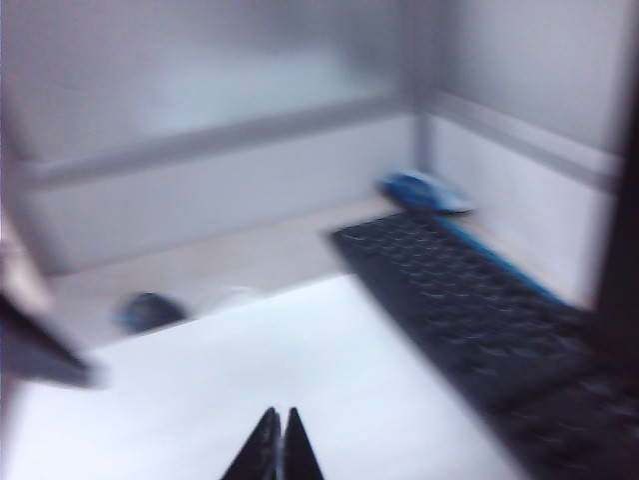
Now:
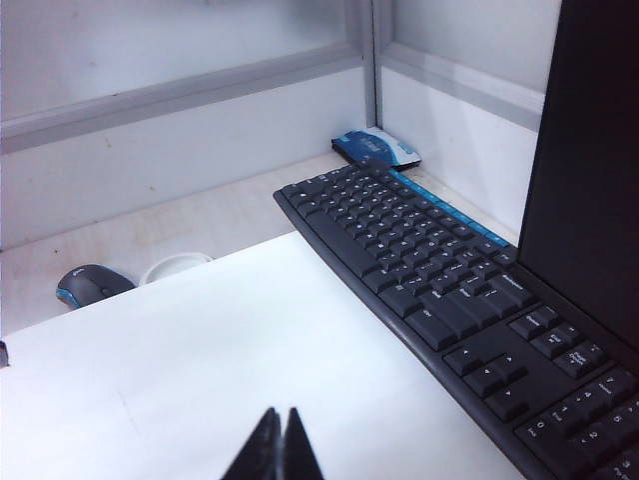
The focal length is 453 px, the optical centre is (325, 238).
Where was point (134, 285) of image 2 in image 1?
[189, 315]
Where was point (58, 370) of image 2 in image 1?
[117, 399]
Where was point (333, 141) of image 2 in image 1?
[382, 184]
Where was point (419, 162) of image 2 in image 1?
[470, 211]
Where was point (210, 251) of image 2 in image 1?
[261, 285]
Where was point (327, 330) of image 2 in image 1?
[379, 379]
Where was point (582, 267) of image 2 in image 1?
out of view
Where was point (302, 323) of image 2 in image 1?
[352, 370]
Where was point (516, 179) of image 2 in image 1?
[572, 235]
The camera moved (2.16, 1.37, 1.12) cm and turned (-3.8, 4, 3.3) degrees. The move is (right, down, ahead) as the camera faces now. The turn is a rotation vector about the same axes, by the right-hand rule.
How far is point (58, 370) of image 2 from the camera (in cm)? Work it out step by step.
In image 1: (117, 399)
Lens distortion: small
Corrected for the turn = (117, 399) rotated by (3.8, -4, -3.3) degrees = (92, 383)
Disparity in x = 92 - 58 = 34 px
Pixels from centre = 92 - 325 = -233 px
Depth = (focal length * move right - pixels from centre * move ahead) / disparity = (453 * 2.16 - (-233) * 1.12) / 34 = (978.48 - (-260.96)) / 34 = 1239.44 / 34 = 36.5 cm
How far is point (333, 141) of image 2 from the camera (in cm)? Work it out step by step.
In image 1: (382, 184)
Lens distortion: small
Corrected for the turn = (382, 184) rotated by (3.8, -4, -3.3) degrees = (346, 151)
Disparity in x = 346 - 333 = 13 px
Pixels from centre = 346 - 325 = 21 px
Depth = (focal length * move right - pixels from centre * move ahead) / disparity = (453 * 2.16 - 21 * 1.12) / 13 = (978.48 - 23.52) / 13 = 954.96 / 13 = 73.5 cm
